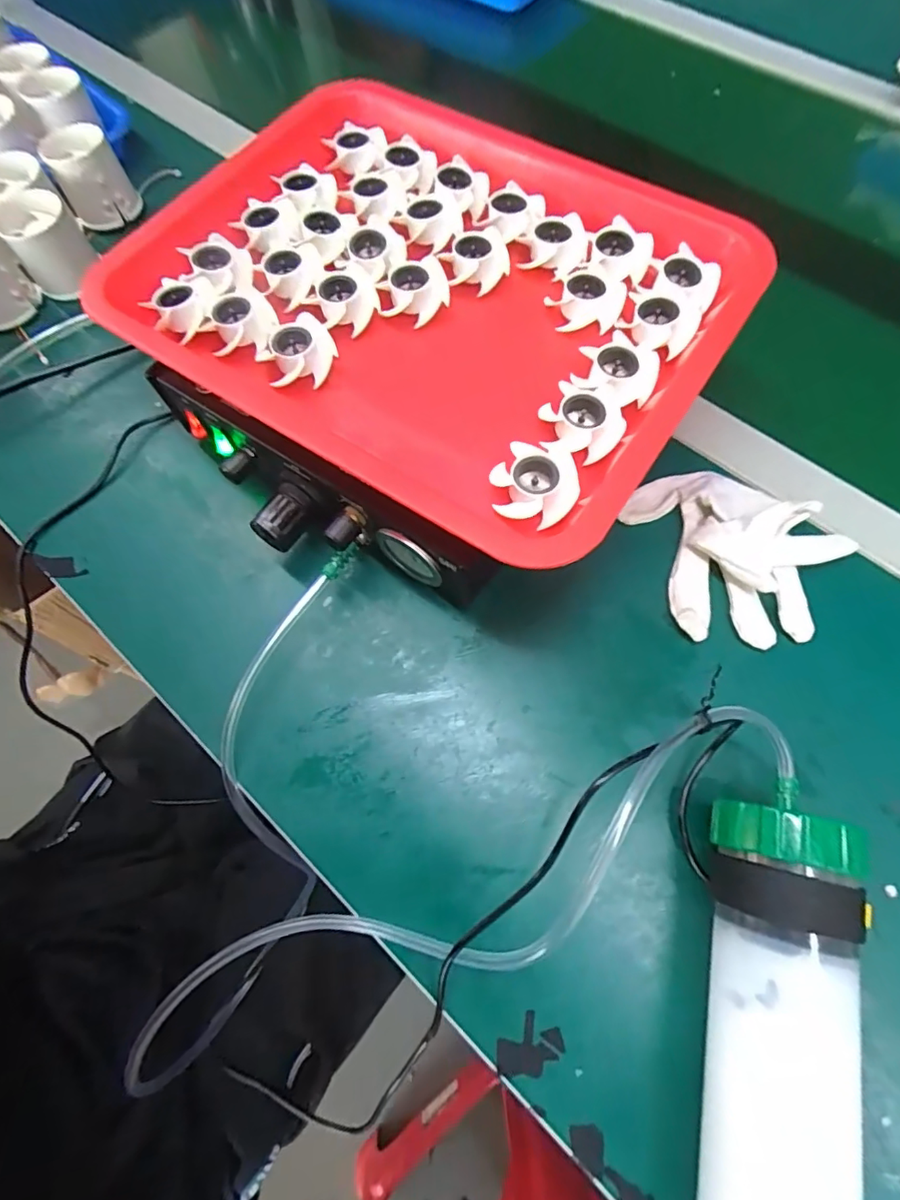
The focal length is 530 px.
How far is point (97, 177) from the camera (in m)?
0.419
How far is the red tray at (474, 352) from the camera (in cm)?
31.5
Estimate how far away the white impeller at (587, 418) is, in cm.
28.4
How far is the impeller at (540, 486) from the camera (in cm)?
26.9
